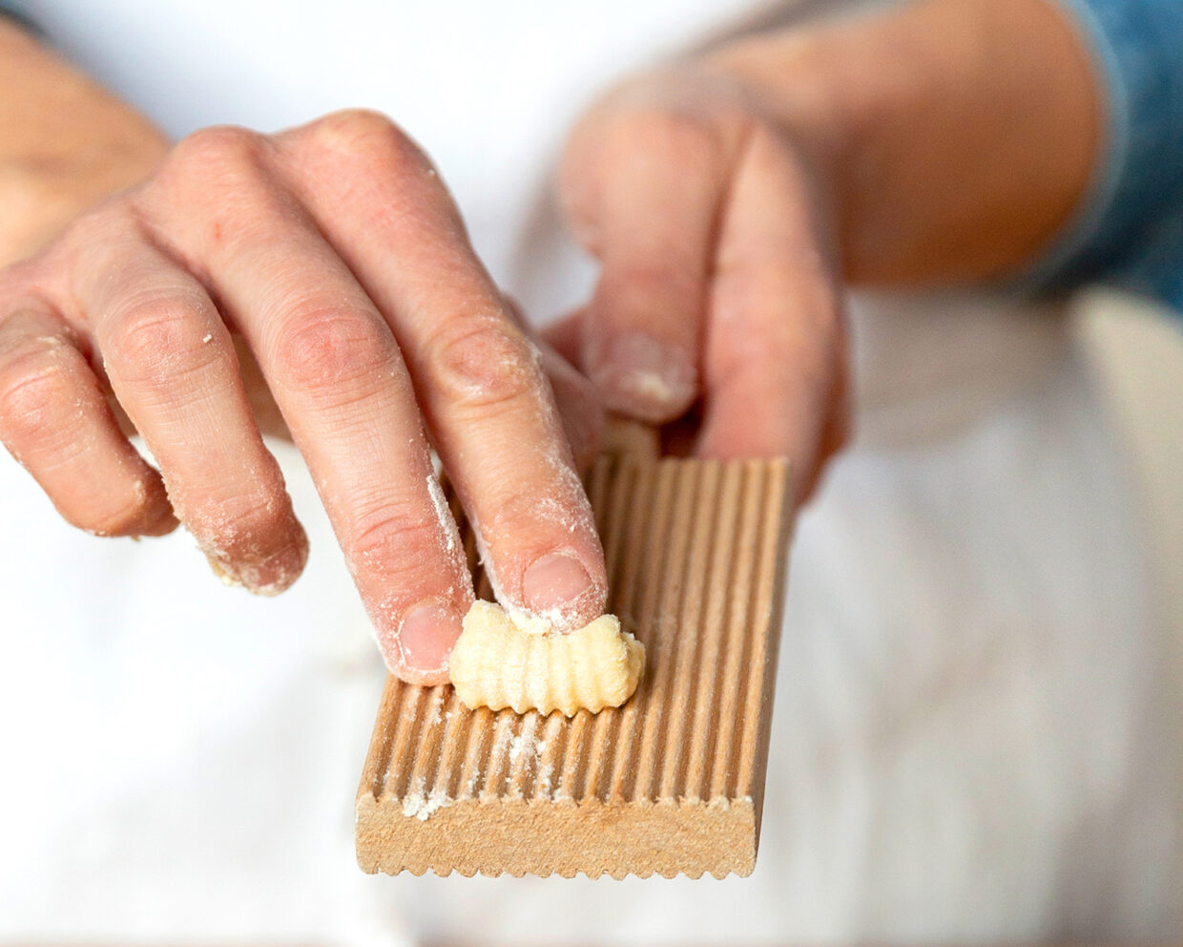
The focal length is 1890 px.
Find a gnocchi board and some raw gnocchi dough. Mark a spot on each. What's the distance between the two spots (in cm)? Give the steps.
Gnocchi board: pixel (629, 750), depth: about 30.3 cm
Raw gnocchi dough: pixel (545, 663), depth: about 30.5 cm
Gap across the image: about 1.9 cm
Depth gap = 30.5 - 30.3 = 0.2 cm
Distance = sqrt(gap across the image^2 + depth gap^2) = sqrt(1.9^2 + 0.2^2) = 1.9 cm
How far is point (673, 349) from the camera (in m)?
0.395
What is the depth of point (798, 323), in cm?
40.6
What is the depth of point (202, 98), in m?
0.454
